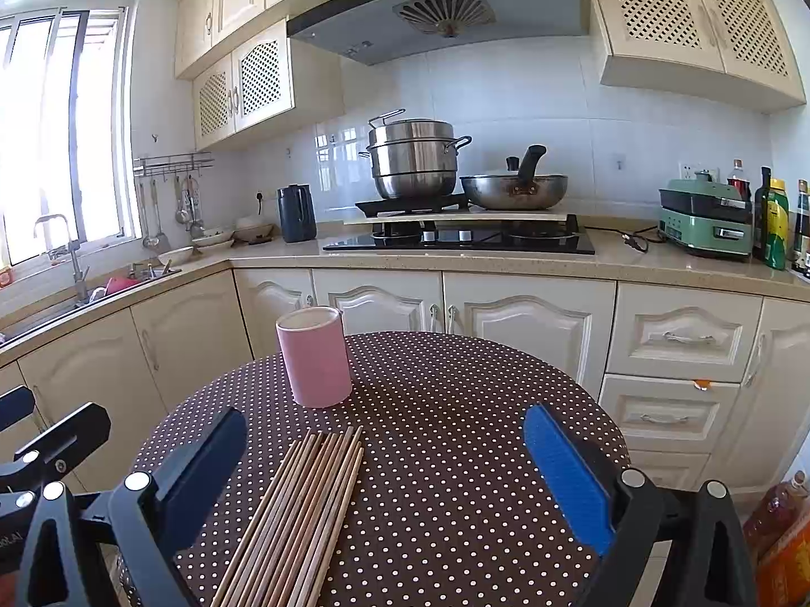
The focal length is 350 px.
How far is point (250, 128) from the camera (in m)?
1.336
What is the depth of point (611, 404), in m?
0.698
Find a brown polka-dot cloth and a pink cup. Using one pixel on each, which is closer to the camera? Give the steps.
Brown polka-dot cloth: at (460, 565), depth ≈ 20.4 cm
Pink cup: at (313, 341), depth ≈ 40.0 cm
Compare the depths: 20.4 < 40.0
Closer: brown polka-dot cloth
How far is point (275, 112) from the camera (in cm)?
119.8
